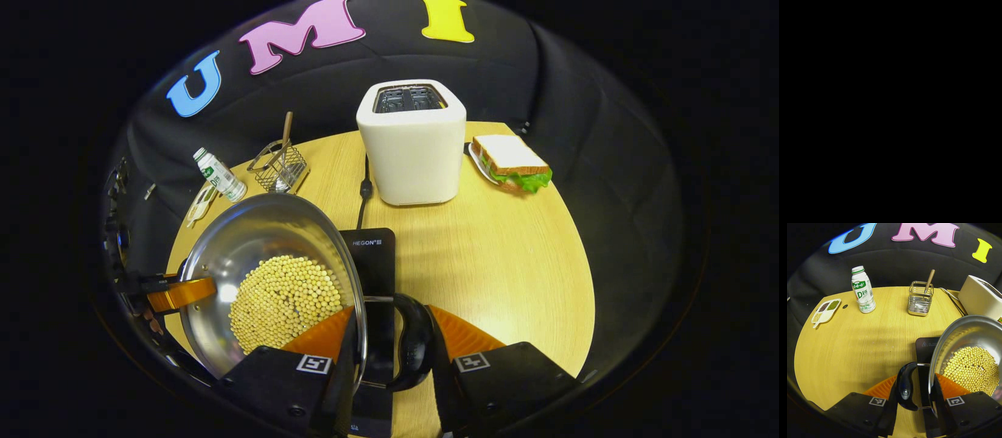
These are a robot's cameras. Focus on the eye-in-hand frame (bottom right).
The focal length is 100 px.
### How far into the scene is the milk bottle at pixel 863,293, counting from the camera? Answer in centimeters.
27.6 centimeters

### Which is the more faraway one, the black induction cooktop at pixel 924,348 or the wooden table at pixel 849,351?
The wooden table

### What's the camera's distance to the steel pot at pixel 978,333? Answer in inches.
6.4 inches

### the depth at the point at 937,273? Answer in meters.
0.421 meters

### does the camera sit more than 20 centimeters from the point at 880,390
Nope

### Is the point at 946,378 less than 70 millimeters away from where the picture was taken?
Nope

